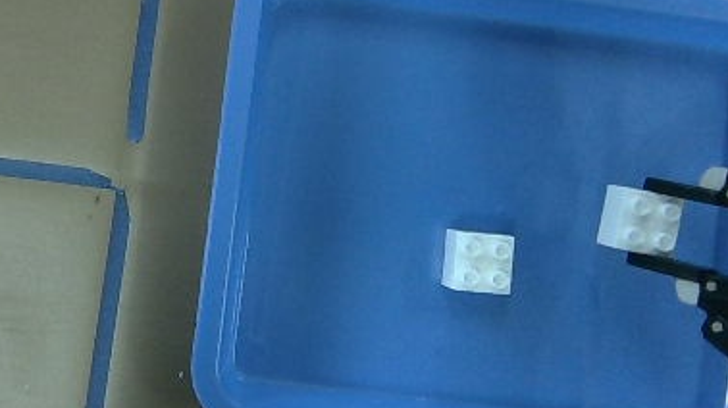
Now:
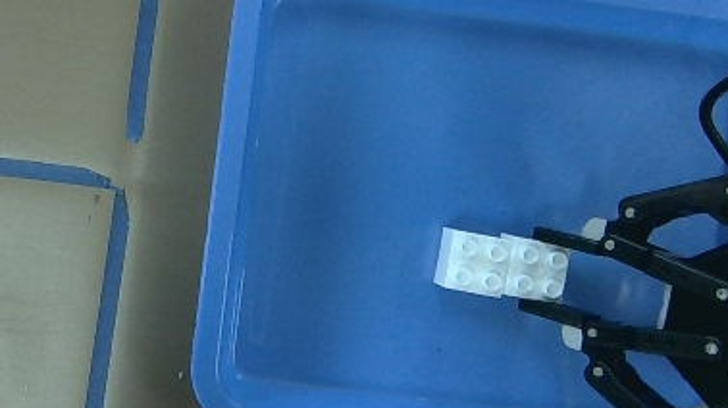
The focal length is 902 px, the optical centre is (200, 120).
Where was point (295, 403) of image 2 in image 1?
[296, 402]
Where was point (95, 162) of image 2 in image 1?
[95, 162]
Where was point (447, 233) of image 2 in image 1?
[451, 234]
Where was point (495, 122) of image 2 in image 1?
[495, 122]
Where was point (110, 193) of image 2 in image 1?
[111, 193]
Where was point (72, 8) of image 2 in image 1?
[73, 9]
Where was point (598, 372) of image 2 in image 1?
moved
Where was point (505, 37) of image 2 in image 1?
[505, 38]
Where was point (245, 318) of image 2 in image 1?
[246, 318]
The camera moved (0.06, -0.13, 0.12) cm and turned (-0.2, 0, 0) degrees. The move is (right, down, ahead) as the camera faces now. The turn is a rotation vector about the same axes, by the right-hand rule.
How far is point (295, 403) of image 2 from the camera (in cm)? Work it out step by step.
Match in image 1: (296, 402)
Lens distortion: small
With the camera's turn undone = (296, 402) rotated by (0.2, 0, 0) degrees = (296, 399)
Parallax in y = 399 - 403 = -4 px, too small to triangulate
Depth: about 45.2 cm
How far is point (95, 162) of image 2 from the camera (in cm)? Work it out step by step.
Match in image 1: (95, 162)
Lens distortion: small
With the camera's turn undone = (95, 162) rotated by (0.2, 0, 0) degrees = (95, 159)
Parallax in y = 159 - 162 = -3 px, too small to triangulate
Depth: about 48.3 cm
